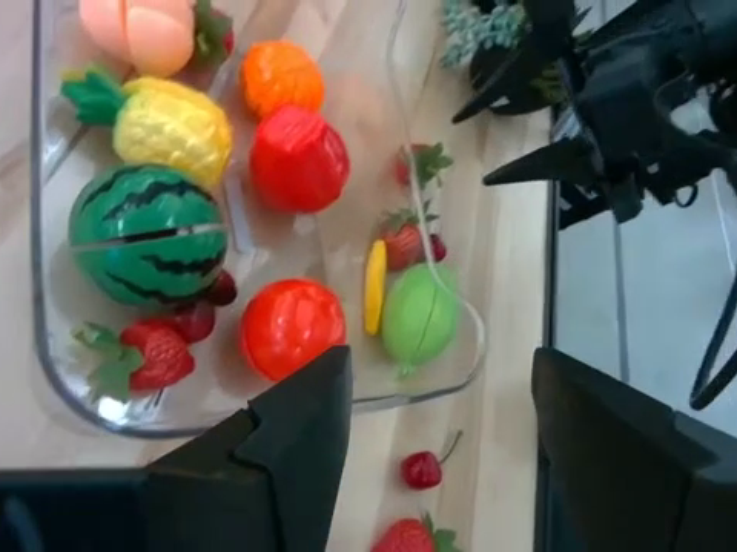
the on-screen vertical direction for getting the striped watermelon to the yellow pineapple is up
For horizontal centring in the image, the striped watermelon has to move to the right.
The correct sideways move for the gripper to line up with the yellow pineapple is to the left.
